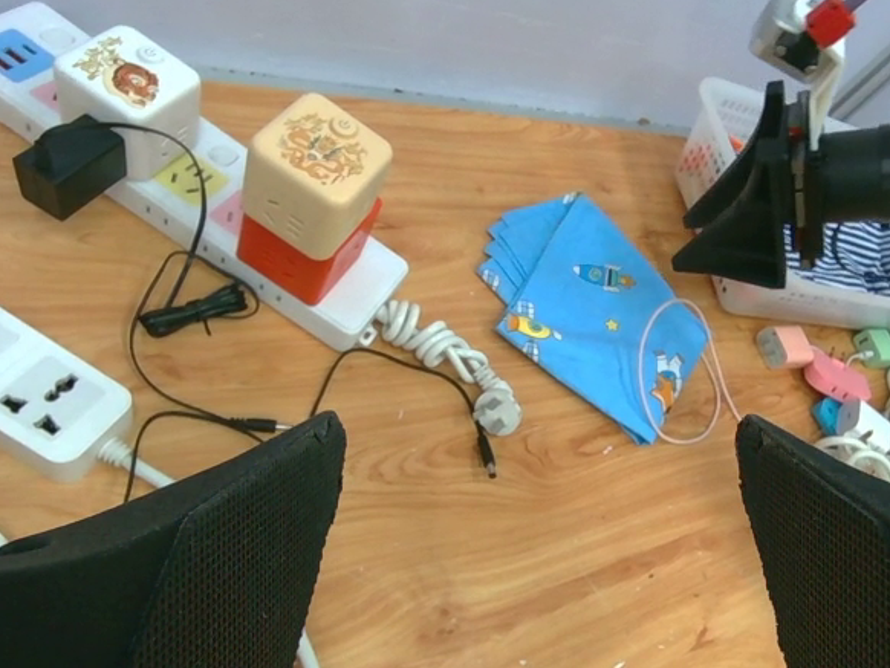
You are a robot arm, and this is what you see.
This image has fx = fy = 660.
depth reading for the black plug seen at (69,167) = 350 millimeters
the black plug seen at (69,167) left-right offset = left: 254 millimeters
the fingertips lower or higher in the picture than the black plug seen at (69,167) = lower
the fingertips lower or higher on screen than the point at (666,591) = higher
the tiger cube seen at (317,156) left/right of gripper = left
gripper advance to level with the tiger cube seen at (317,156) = 197 millimeters
